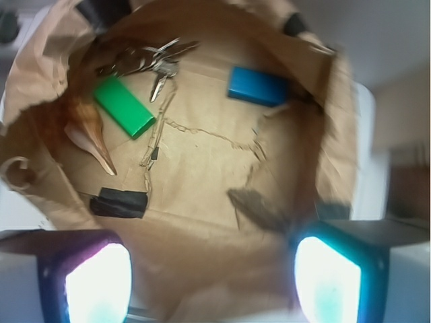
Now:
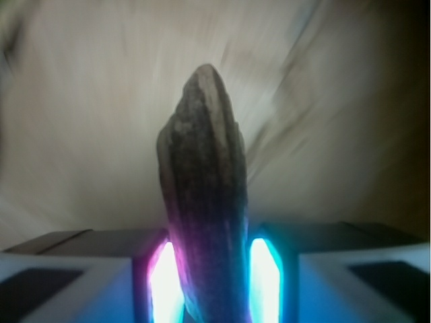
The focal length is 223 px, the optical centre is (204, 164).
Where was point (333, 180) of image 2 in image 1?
[285, 177]
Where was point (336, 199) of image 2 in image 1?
[289, 184]
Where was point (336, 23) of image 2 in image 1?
[271, 119]
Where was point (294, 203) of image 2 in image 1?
[273, 190]
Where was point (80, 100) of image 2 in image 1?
[182, 166]
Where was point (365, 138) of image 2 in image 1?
[293, 158]
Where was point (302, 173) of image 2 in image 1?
[272, 177]
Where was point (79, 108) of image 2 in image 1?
[182, 169]
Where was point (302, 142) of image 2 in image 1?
[269, 165]
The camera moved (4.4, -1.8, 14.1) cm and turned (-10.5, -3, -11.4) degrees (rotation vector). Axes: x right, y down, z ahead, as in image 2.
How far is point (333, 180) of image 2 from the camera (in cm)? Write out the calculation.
Same point in image 1: (285, 177)
Lens distortion: small
Corrected for the turn = (285, 177) rotated by (10.5, 3, 11.4) degrees = (298, 153)
Disparity in x = 298 − 333 = -35 px
Pixels from centre = 298 − 204 = 94 px
Depth = (focal length × move right − pixels from centre × move ahead) ÷ disparity = (223 × 4.4 − 94 × 14.1) ÷ (-35) = (981.2 − 1325.4) ÷ (-35) = -344.2 ÷ (-35) = 9.8 cm
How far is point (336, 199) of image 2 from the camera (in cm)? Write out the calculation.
Same point in image 1: (289, 184)
Lens distortion: small
Corrected for the turn = (289, 184) rotated by (10.5, 3, 11.4) degrees = (300, 161)
Disparity in y = 161 − 199 = -38 px
Pixels from centre = 161 − 164 = -3 px
Depth = (focal length × move down − pixels from centre × move ahead) ÷ disparity = (223 × (-1.8) − (-3) × 14.1) ÷ (-38) = (-401.4 − (-42.3)) ÷ (-38) = -359.1 ÷ (-38) = 9.5 cm
